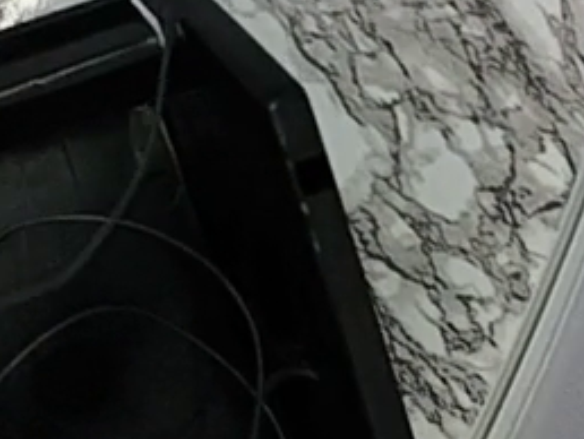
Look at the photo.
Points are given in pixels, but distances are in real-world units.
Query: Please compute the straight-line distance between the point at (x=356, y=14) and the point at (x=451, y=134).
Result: About 49 mm.
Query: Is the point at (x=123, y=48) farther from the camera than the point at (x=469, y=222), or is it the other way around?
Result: The point at (x=469, y=222).
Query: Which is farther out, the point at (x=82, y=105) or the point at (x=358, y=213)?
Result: The point at (x=358, y=213).
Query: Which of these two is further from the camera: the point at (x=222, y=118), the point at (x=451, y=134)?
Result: The point at (x=451, y=134).
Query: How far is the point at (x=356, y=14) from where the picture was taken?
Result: About 236 mm.
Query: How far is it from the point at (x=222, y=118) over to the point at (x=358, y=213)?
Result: About 81 mm.
